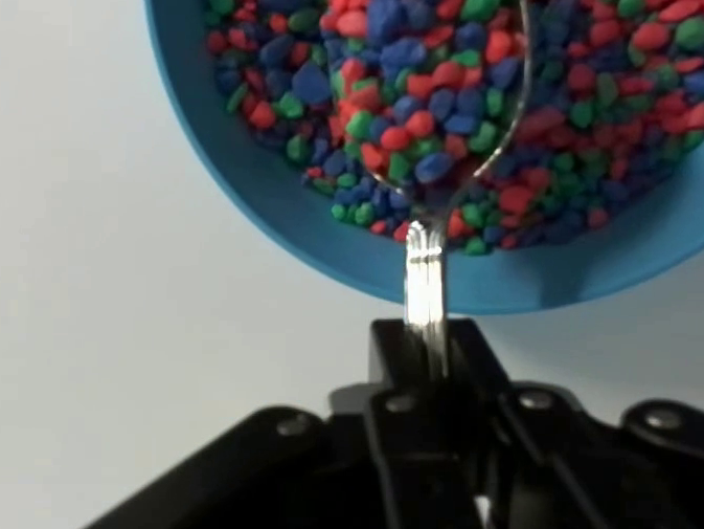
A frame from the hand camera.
What's the 3D distance the blue bowl near (505, 293) to the metal spoon near (427, 279) in centimeters?
4.6
Is the point at (25, 269) at less than 70 cm from the camera?
yes
Which is at a greater distance from the camera, the point at (214, 222) or the blue bowl near (505, 293)?
point at (214, 222)
how far away is the metal spoon near (427, 279) from the camera in this shot
[centimeters]
16.9
Which one is closer up, the point at (620, 516) or the point at (26, 213)?
point at (620, 516)
is the point at (538, 117) closer than 9 cm to the camera
no
How far into the scene is the point at (72, 356), counting from the camera in centimeters?
30.1
How far back from the lens is the point at (608, 366) in centimeters?
27.2
